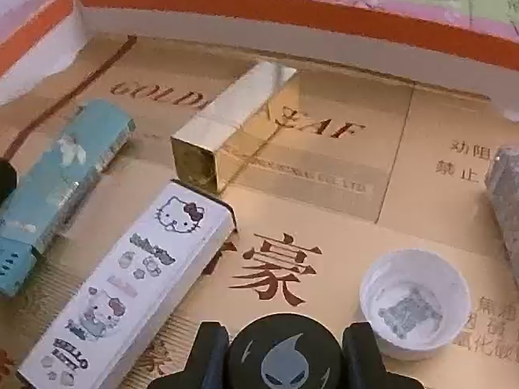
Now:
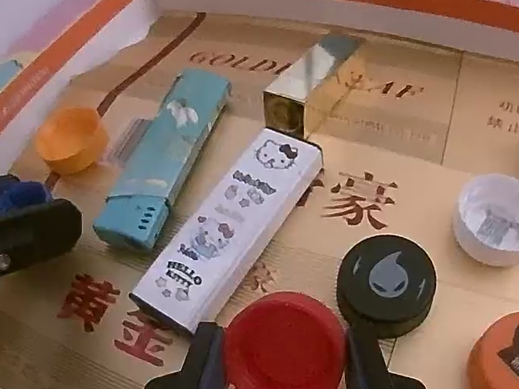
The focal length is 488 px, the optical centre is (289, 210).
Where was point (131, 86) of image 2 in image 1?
[46, 122]
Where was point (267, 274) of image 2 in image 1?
[165, 354]
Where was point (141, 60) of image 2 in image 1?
[61, 91]
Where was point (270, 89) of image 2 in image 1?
[180, 134]
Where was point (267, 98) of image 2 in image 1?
[175, 144]
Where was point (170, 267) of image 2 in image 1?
[57, 345]
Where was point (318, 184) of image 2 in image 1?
[229, 248]
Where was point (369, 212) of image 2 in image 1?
[285, 283]
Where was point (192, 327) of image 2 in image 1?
out of view
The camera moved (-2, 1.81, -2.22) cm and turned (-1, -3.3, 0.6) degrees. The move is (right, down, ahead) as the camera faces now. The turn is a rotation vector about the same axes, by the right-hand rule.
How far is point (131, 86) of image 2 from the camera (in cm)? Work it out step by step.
Match in image 1: (46, 122)
Lens distortion: too large to triangulate
Depth ~ 21.6 cm
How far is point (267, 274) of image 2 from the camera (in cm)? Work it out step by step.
Match in image 1: (165, 354)
Lens distortion: too large to triangulate
Depth ~ 15.4 cm
